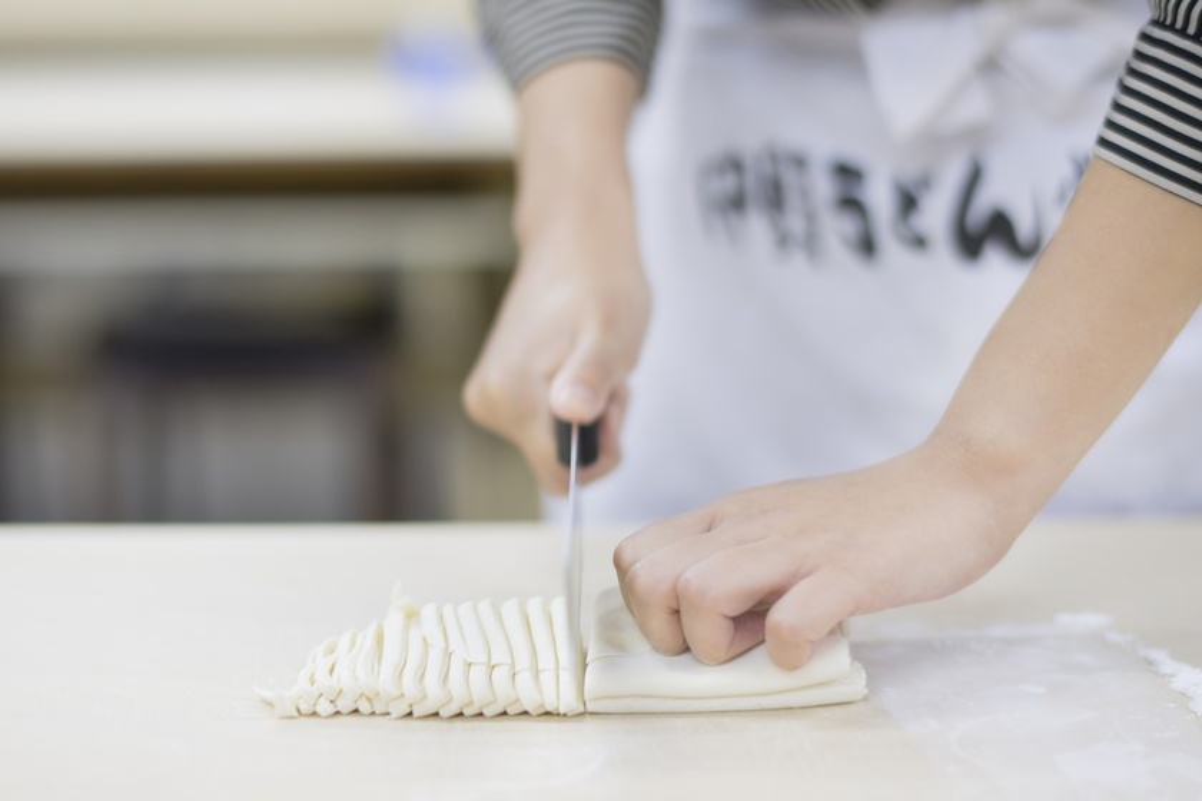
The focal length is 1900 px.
<question>Estimate, in the real 3D scene, the distance from point <927, 578> to the dough at <543, 668>.</question>
<answer>~12.9 cm</answer>
<question>The dough at <543, 668> is how far from the camera?</question>
<answer>~61.2 cm</answer>
<question>I'm trying to figure out if point <927, 578> or point <962, 338> is closer to the camera. Which?</question>
<answer>point <927, 578></answer>
<question>Measure how far point <962, 338> and point <863, 575> are from each other.</question>
<answer>~28.0 cm</answer>
<question>In this picture, how far from the camera is point <863, 575>?</question>
<answer>~61.0 cm</answer>
<question>Depth of point <1154, 236> from the viewer?</question>
<answer>~61.1 cm</answer>
